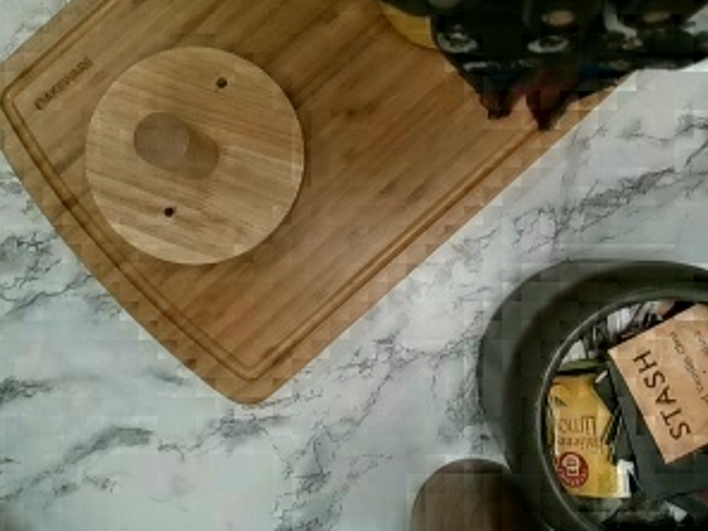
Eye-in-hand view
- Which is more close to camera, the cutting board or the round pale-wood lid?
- the round pale-wood lid
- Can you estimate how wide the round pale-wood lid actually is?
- 14.0 cm
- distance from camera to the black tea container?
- 38.9 cm
